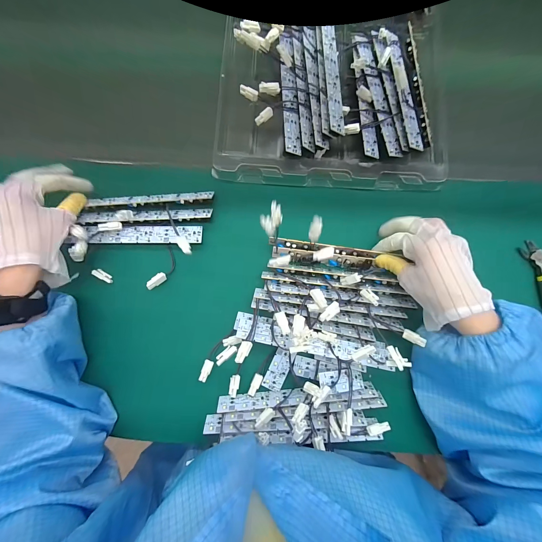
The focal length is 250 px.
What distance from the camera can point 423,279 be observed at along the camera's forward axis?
26.6 cm

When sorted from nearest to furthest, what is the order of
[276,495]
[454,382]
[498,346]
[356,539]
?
[356,539]
[276,495]
[498,346]
[454,382]

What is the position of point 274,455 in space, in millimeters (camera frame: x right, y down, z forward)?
(3, 166, 229)

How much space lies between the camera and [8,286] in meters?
0.257

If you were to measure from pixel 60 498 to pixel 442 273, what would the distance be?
42.8 cm

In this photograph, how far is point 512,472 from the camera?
0.838 feet

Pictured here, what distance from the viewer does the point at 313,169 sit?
34.0 centimetres

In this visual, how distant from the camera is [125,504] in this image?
0.271 metres

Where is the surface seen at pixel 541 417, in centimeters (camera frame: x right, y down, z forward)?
(27.0, 14.6, 25.4)

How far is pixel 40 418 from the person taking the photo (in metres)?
0.260

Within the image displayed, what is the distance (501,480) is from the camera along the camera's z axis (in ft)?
0.855

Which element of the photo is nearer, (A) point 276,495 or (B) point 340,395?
(A) point 276,495

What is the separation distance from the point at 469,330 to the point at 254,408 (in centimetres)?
24.4

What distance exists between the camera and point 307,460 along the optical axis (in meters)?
0.231

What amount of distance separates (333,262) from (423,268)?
10.4 centimetres

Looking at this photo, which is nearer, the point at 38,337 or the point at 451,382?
the point at 38,337

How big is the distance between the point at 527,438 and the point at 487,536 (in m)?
0.091

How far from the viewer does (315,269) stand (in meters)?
0.335

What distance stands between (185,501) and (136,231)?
0.974 ft

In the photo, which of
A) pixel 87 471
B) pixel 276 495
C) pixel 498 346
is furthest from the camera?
pixel 87 471

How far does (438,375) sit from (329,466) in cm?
15.4

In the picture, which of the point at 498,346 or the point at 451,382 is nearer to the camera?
the point at 498,346

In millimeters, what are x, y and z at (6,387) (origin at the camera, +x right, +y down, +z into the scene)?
(-255, 113, 245)
